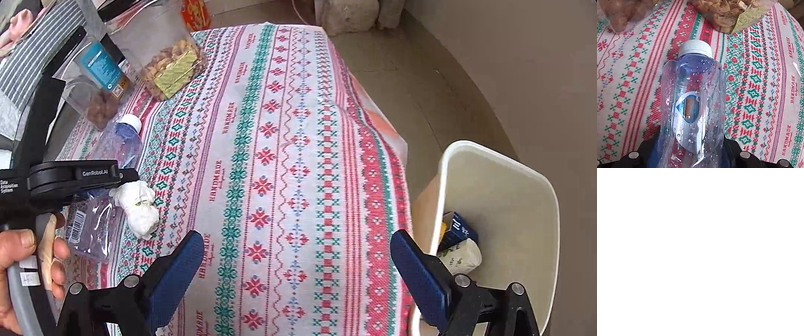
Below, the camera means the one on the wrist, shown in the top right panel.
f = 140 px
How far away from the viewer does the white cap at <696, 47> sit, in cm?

approx. 11.4cm

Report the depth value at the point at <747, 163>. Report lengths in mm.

approx. 67mm

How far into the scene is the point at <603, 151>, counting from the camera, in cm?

approx. 9.6cm

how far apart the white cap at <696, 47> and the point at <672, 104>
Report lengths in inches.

approx. 2.1in

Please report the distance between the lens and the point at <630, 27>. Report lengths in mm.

approx. 140mm

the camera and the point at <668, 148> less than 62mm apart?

no

